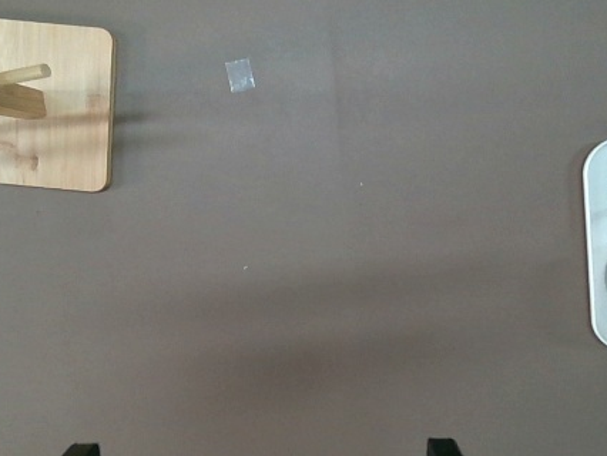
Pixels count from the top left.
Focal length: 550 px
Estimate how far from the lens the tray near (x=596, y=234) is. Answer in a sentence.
The camera's distance to the tray near (x=596, y=234) comes out to 22.2 in.
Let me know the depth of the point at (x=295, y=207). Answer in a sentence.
The point at (x=295, y=207) is at a depth of 22.2 in.
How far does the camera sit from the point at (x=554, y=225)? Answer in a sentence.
The range from the camera to the point at (x=554, y=225) is 22.2 in.
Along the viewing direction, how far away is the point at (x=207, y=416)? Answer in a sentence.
The estimated depth of the point at (x=207, y=416) from the camera is 23.2 in.
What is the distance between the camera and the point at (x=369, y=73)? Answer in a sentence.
The depth at the point at (x=369, y=73) is 21.6 in.
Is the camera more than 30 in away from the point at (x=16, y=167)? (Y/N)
N
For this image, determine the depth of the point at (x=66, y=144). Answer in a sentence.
Looking through the camera, the point at (x=66, y=144) is about 21.8 in away.
